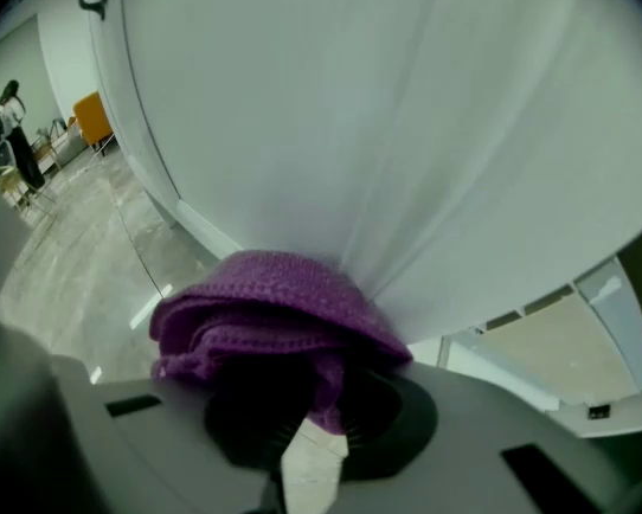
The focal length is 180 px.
Query: Depth reading at pixel (159, 286), in centimeters?
Result: 36.3
Query: How far is pixel (326, 370) to pixel (159, 286), in centimeters?
Result: 50.0
Query: Distance of pixel (210, 394) relative to pixel (203, 251), in centimeters?
Result: 47.6
